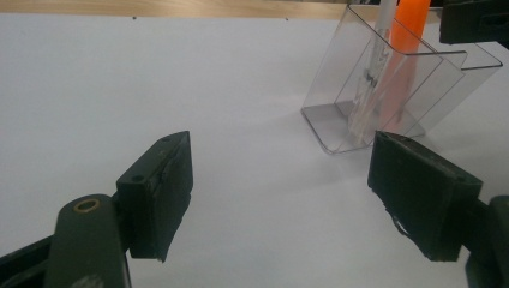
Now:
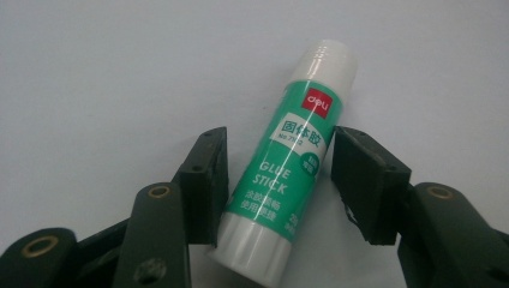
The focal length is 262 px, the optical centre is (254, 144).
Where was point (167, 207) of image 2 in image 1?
on the gripper
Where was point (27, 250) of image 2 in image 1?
on the gripper
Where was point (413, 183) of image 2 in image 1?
on the gripper
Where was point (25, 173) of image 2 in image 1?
out of view
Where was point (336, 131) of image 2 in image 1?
on the gripper
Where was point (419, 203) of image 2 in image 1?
on the gripper
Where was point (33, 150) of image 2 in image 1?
out of view
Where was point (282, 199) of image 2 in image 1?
out of view
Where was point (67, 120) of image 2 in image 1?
out of view
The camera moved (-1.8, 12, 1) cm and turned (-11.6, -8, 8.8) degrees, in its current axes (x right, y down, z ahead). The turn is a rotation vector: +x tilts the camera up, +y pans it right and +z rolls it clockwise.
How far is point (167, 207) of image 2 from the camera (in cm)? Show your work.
In image 1: it moves with the camera, so can't triangulate
Depth ≈ 5.9 cm
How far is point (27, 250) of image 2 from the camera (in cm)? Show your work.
In image 1: it moves with the camera, so can't triangulate
Depth ≈ 5.0 cm
